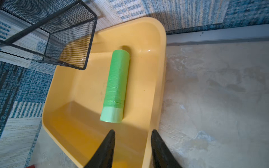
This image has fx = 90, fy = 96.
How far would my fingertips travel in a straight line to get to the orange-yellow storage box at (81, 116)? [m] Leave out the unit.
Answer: 0.270
